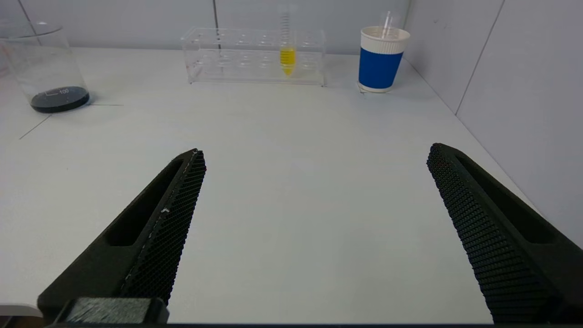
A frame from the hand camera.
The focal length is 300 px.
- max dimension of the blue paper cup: 89 millimetres
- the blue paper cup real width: 63 millimetres
